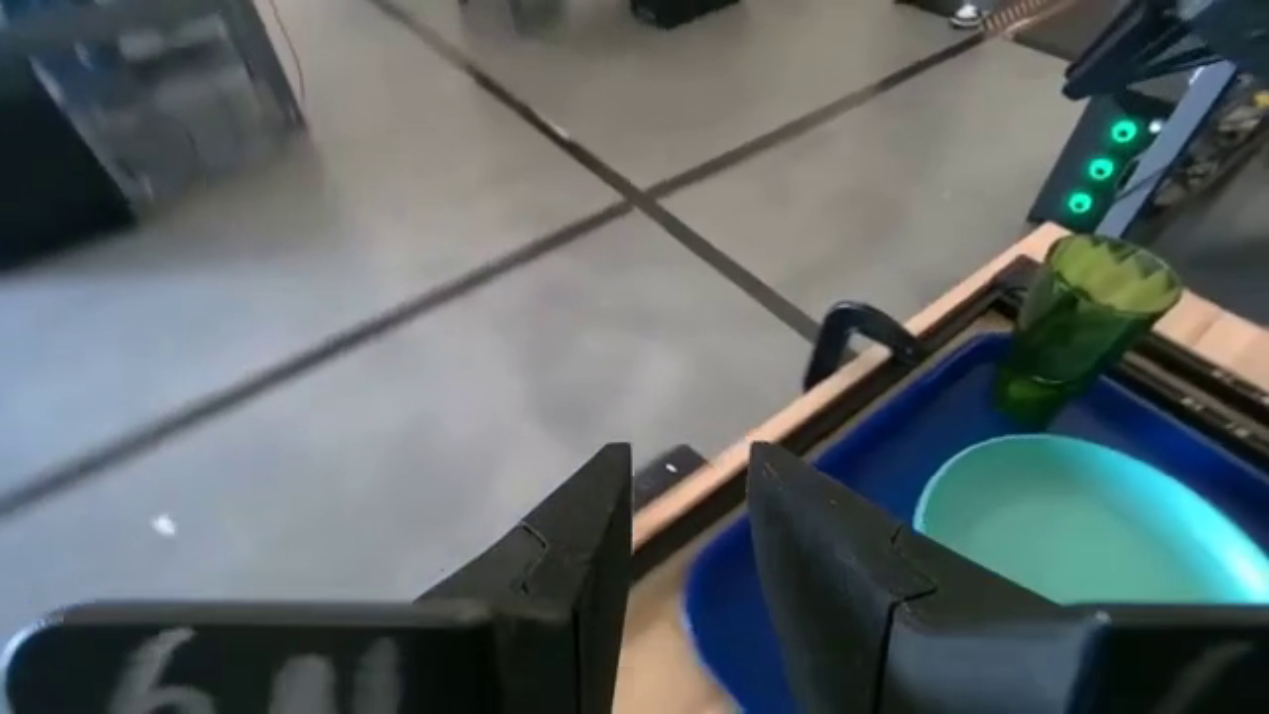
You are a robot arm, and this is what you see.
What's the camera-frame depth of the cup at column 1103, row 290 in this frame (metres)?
0.525 metres
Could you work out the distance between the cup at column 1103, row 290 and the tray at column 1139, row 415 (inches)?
5.2 inches
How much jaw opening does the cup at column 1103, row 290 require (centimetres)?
8.5 centimetres
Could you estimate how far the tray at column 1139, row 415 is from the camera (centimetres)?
56.8 centimetres
